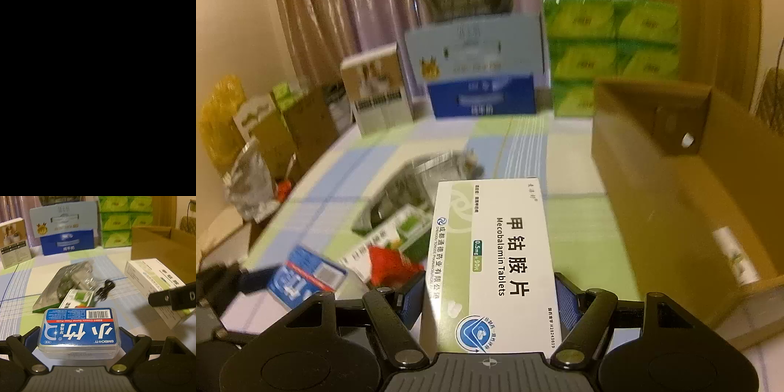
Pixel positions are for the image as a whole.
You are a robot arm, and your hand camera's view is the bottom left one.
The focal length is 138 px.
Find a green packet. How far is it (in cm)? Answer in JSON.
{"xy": [78, 297], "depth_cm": 28.3}
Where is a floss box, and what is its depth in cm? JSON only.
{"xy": [80, 330], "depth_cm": 13.1}
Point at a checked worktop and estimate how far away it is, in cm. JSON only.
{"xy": [10, 292], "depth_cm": 37.9}
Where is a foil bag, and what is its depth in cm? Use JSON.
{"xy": [69, 280], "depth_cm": 31.6}
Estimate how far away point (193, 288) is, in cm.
8.3
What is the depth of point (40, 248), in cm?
67.1
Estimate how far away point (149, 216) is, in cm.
49.8
